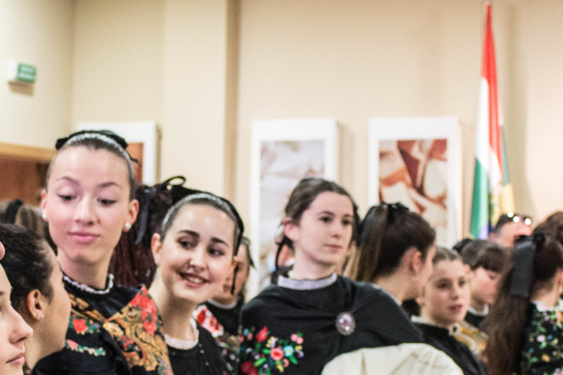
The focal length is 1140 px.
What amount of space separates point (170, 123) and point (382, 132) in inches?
53.9

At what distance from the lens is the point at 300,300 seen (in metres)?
3.06

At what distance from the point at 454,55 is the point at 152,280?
4733 millimetres

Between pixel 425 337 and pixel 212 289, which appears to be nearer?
pixel 212 289

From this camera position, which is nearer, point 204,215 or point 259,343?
point 204,215

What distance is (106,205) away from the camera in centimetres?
224

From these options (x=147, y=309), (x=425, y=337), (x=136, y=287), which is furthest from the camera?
(x=425, y=337)

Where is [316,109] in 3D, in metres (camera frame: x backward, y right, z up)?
(-7.28, 0.22, 0.49)

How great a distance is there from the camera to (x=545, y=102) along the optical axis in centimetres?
689

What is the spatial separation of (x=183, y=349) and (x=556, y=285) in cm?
182

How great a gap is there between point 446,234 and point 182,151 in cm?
175

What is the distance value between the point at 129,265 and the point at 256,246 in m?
4.05

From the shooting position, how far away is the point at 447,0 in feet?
23.2

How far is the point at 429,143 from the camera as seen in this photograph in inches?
275

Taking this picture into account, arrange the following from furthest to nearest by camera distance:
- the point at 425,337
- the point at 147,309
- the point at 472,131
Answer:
1. the point at 472,131
2. the point at 425,337
3. the point at 147,309

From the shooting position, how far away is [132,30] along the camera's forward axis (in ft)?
25.1

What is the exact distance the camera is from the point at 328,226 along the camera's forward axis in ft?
10.0

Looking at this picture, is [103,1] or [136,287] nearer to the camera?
[136,287]

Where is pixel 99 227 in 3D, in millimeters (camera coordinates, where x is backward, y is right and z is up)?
(-2186, -353, -78)

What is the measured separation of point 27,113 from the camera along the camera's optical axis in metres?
7.31

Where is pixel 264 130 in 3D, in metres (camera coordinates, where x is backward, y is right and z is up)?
(-7.24, -0.11, 0.36)

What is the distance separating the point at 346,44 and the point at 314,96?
1.22 ft

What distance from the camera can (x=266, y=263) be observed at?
7.20m
